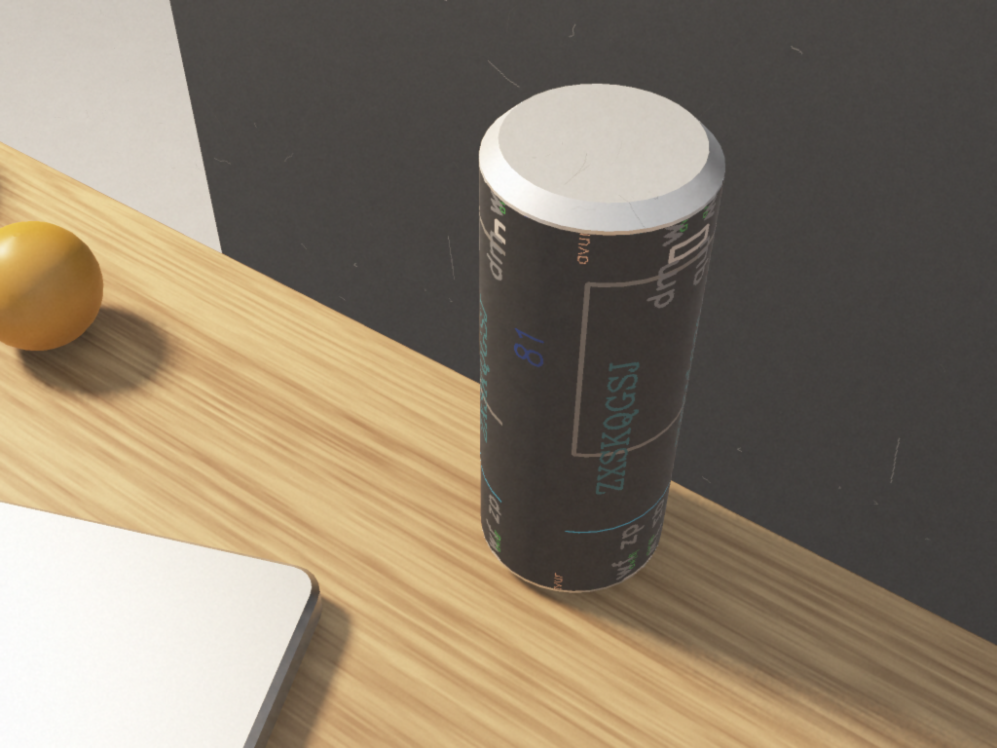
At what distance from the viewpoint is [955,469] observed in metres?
0.72

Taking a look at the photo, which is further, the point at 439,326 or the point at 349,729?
the point at 439,326

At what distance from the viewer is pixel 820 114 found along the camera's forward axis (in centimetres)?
63.1

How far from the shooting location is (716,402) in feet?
2.67

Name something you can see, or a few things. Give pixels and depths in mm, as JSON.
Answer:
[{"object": "can", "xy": [588, 324], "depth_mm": 248}]

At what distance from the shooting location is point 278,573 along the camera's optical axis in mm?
313

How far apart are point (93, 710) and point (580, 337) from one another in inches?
6.00

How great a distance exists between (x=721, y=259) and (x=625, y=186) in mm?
513

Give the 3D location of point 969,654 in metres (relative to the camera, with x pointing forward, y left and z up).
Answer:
(0.311, -0.127, -0.076)

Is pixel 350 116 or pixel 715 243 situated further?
pixel 350 116

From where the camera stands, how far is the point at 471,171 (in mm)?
820

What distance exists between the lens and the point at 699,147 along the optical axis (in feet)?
0.80

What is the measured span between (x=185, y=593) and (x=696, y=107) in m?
0.47

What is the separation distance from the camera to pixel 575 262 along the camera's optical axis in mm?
237

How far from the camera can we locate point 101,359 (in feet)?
1.27

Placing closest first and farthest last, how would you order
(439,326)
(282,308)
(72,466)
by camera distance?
(72,466)
(282,308)
(439,326)

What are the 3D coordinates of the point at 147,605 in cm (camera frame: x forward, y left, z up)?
(30.6, 9.3, -6.1)

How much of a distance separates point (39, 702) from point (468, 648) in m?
0.11
